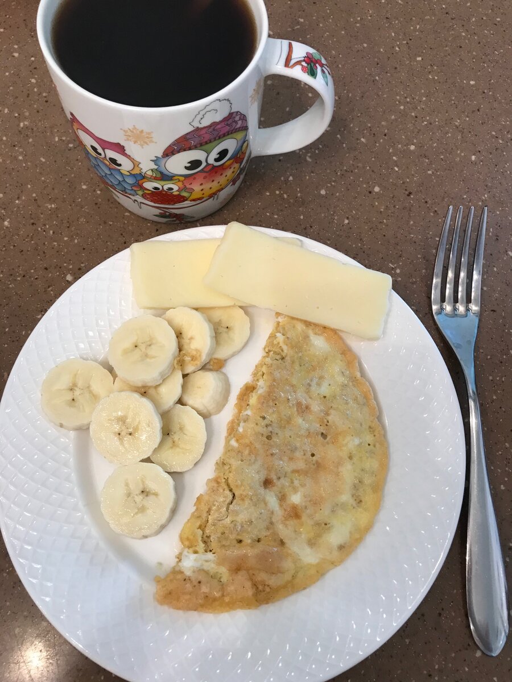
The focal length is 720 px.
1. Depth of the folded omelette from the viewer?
30.3 centimeters
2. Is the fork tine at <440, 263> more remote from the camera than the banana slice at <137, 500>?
Yes
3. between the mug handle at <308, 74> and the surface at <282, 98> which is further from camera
The surface at <282, 98>
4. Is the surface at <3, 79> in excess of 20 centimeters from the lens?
Yes
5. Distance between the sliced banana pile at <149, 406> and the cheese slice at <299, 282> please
8.4 centimeters
